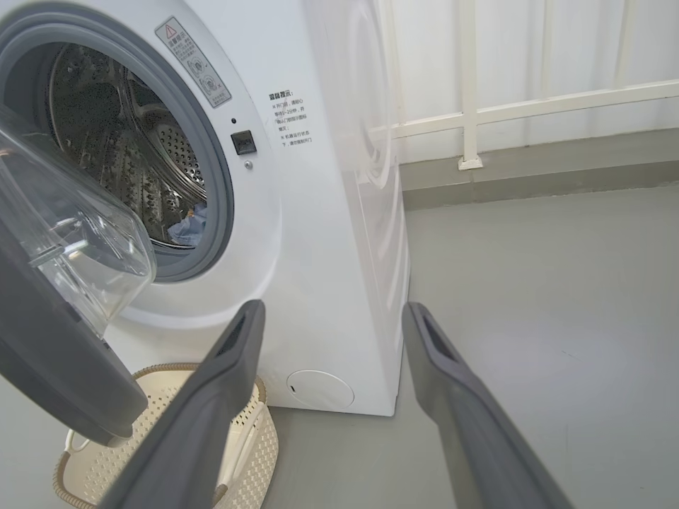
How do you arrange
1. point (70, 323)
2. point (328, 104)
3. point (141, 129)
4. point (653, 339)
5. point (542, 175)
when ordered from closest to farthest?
point (70, 323)
point (328, 104)
point (653, 339)
point (141, 129)
point (542, 175)

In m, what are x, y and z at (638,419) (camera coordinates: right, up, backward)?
(0.386, -0.214, -0.451)

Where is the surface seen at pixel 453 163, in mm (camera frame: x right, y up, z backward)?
(346, 279, -1075)

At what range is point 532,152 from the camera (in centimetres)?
103.9

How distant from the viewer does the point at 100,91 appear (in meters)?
0.564

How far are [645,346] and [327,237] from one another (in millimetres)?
534

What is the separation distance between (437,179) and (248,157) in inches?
30.86

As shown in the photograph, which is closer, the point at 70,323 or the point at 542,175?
the point at 70,323

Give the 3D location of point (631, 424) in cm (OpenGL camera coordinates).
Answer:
(37.5, -21.9, -44.9)

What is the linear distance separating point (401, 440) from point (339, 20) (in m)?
0.530

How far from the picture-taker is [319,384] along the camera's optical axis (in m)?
0.505

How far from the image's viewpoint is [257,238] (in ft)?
1.301

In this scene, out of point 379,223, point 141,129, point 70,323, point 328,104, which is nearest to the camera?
point 70,323

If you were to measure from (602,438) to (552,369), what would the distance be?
114 millimetres

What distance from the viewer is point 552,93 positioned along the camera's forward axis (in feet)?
3.065

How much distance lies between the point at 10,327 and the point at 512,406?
569 mm

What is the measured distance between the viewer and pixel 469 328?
0.647 m

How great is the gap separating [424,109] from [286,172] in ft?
2.695

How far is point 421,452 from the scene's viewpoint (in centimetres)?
48.1

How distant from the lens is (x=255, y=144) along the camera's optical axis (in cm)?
33.1

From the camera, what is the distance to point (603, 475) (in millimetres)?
408

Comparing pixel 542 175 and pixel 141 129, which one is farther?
pixel 542 175
